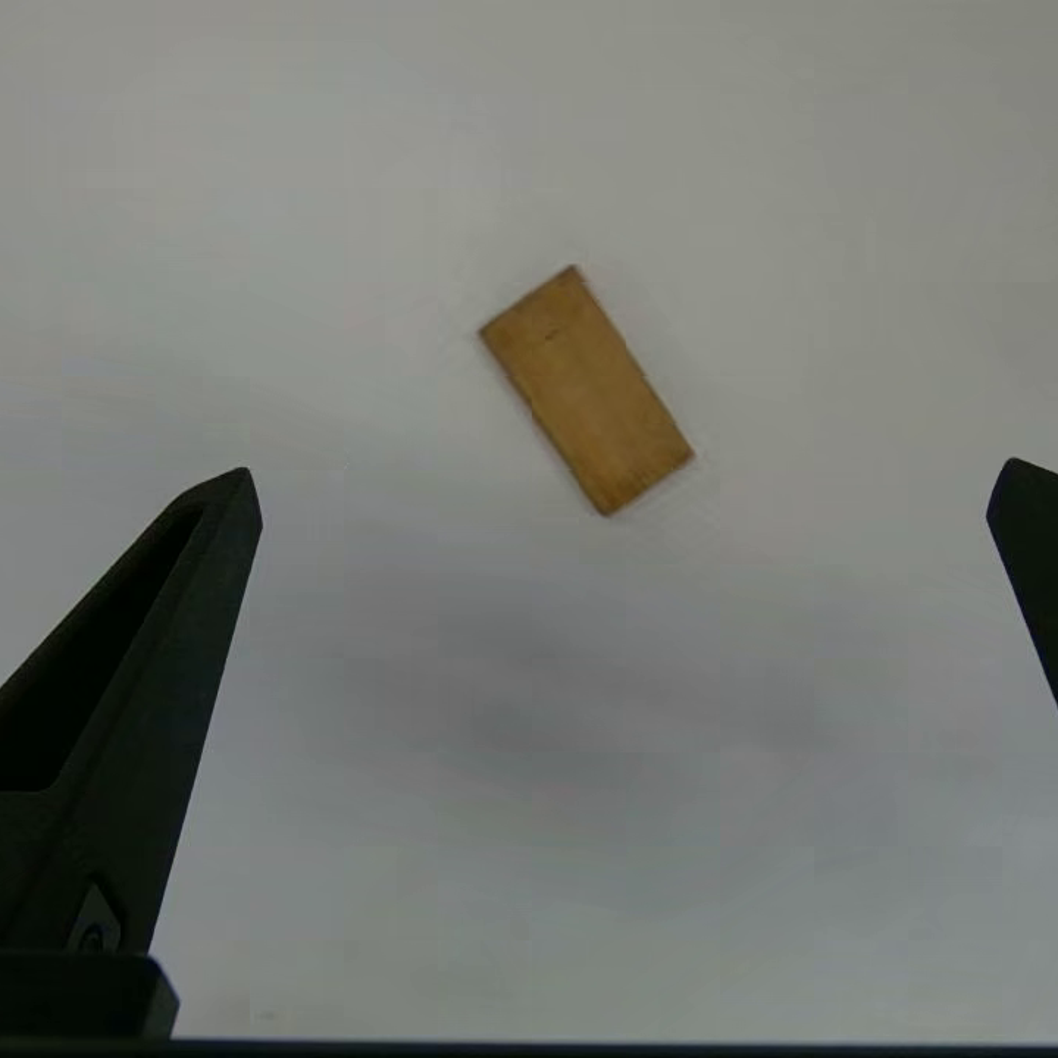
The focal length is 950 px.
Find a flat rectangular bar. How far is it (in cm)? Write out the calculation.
Pixel: (585, 387)
Endpoints: (523, 295), (652, 486)
Size in the image = sqrt((652 - 523)^2 + (486 - 295)^2) = 230 px
True size ≈ 6.5 cm
Depth = focal length * true size / size in the image = 950 * 6.5 / 230 = 26.8 cm
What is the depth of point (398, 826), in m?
0.297
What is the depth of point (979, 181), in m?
0.298
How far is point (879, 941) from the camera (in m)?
0.322
